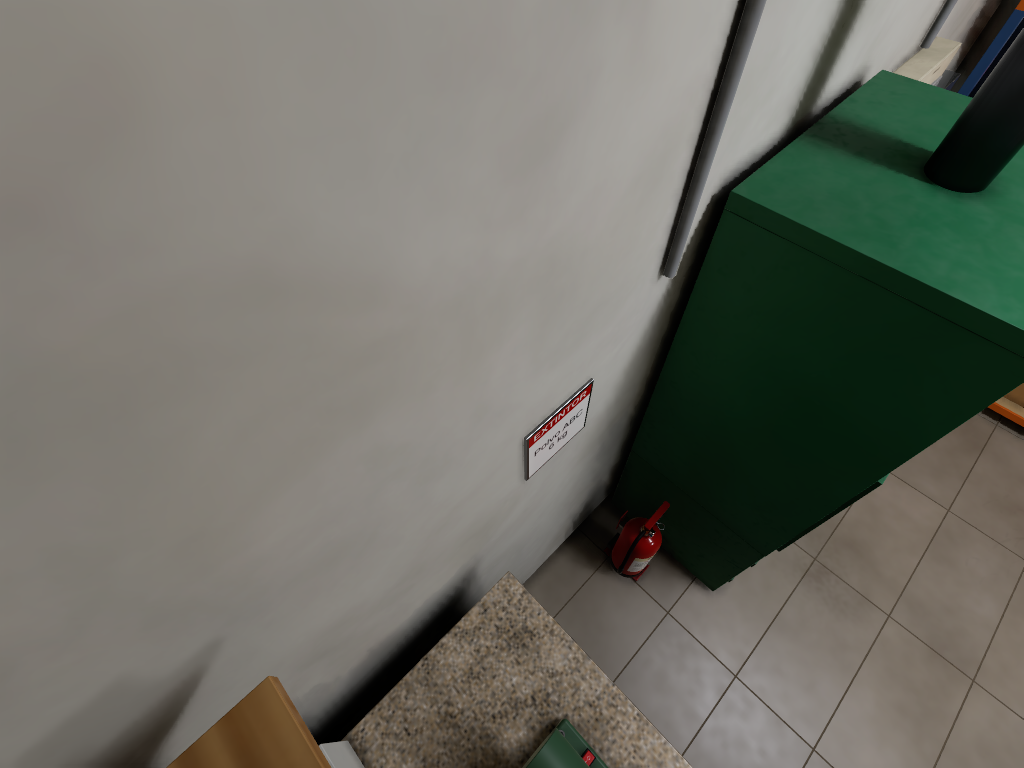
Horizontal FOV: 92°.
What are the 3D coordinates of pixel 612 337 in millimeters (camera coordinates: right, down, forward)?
(213, -99, 1045)

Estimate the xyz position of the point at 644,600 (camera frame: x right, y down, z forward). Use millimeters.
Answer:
(552, 902, 2052)

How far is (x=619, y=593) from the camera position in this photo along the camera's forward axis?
207.0cm

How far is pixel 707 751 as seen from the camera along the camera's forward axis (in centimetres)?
176.7

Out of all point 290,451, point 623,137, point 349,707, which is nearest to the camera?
point 290,451

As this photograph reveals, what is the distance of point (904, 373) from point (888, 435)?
16.7cm

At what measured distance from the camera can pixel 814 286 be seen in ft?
3.040

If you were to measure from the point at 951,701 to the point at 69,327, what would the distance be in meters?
2.728

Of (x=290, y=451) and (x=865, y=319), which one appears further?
(x=865, y=319)

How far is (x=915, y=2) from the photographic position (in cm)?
115.4

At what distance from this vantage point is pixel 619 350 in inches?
44.57

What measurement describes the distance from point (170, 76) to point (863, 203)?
3.465 feet

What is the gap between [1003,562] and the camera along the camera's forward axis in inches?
82.62

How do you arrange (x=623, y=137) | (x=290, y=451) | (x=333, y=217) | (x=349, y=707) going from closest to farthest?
1. (x=333, y=217)
2. (x=290, y=451)
3. (x=623, y=137)
4. (x=349, y=707)

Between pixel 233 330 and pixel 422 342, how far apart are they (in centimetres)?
22.1

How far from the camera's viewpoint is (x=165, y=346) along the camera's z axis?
0.363 m

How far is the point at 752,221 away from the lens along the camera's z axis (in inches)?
36.98

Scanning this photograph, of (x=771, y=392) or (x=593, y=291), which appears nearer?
(x=593, y=291)

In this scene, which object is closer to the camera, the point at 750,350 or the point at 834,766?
the point at 750,350

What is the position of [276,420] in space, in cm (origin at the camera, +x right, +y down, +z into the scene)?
(-23.3, 3.6, 48.8)

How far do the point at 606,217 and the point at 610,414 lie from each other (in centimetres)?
79.8

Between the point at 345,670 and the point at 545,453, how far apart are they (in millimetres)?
661

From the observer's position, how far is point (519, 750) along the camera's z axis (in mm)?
1060
